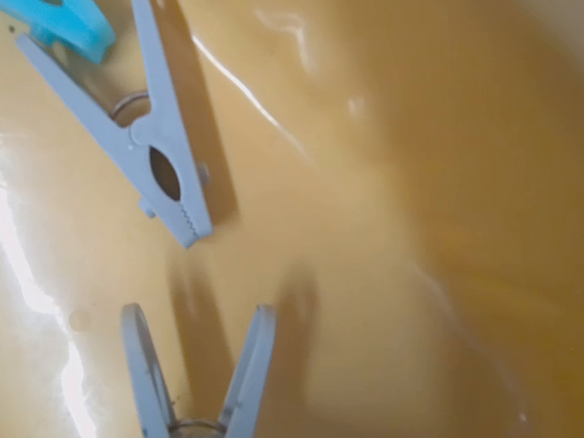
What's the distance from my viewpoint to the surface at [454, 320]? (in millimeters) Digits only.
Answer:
121
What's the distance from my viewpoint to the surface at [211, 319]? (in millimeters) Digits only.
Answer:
110
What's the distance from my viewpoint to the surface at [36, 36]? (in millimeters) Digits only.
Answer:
88
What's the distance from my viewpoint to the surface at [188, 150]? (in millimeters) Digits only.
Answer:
95
